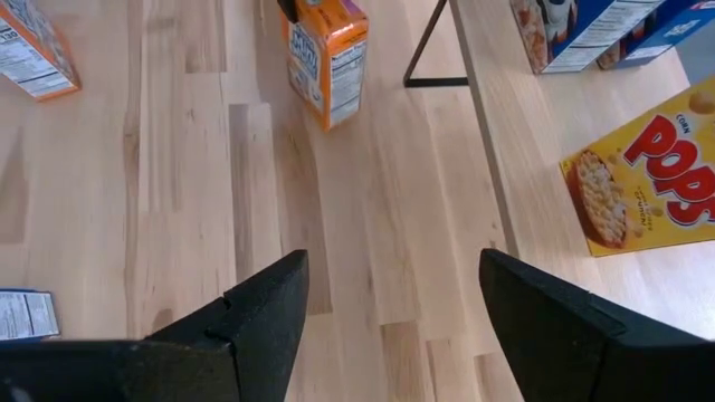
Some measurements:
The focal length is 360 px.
1. To move the blue cereal box at <570, 28> toward the middle of the image, do I slide it left or right?
left
2. Viewed in portrait after an anticlockwise quarter-turn, does the blue cereal box at <570, 28> lie toward the bottom or top?
top
3. Scanning the photo from its right edge to its left, does the centre come after or before the orange box at <36, 65>?
before
